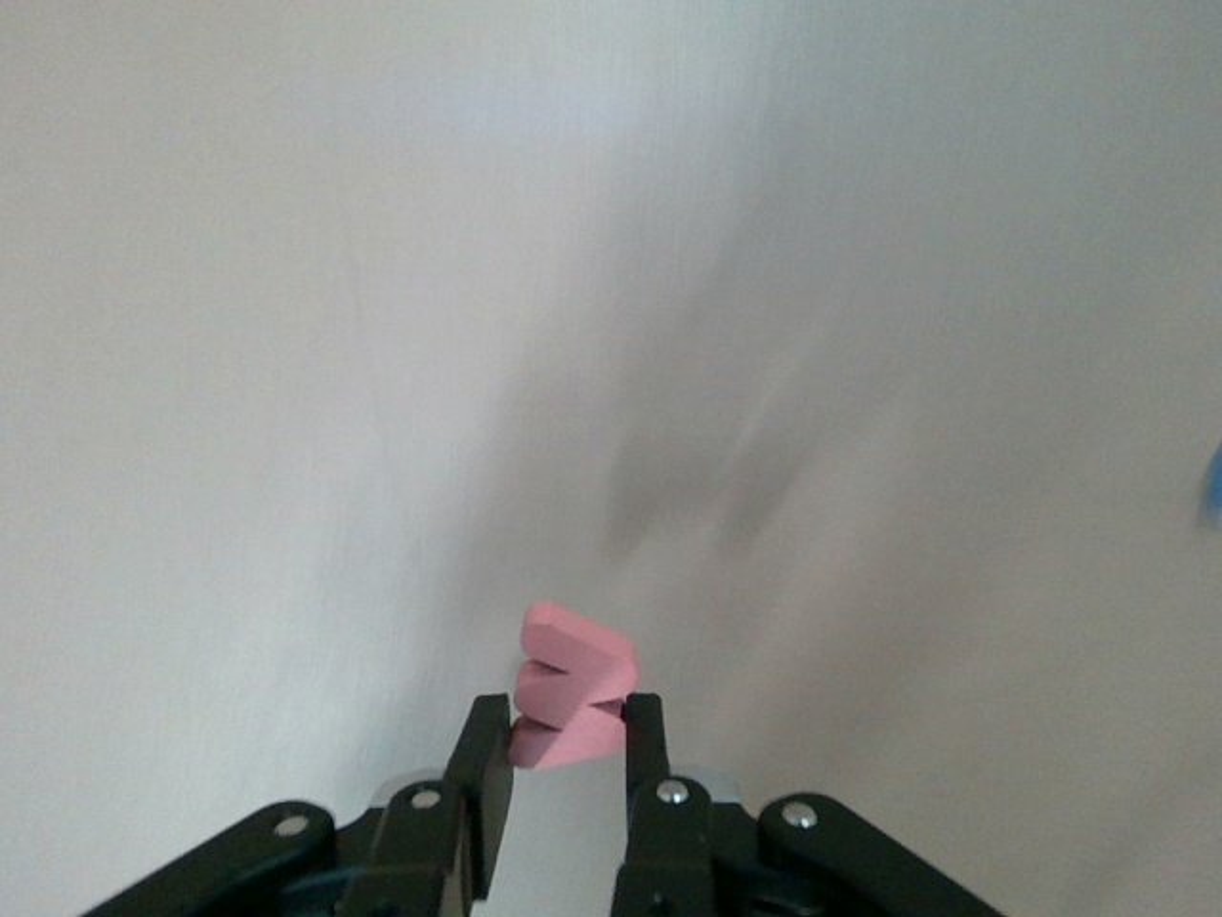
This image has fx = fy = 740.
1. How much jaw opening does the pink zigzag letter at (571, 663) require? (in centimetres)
about 2.2 centimetres
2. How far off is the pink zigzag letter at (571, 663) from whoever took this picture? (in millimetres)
about 143 millimetres
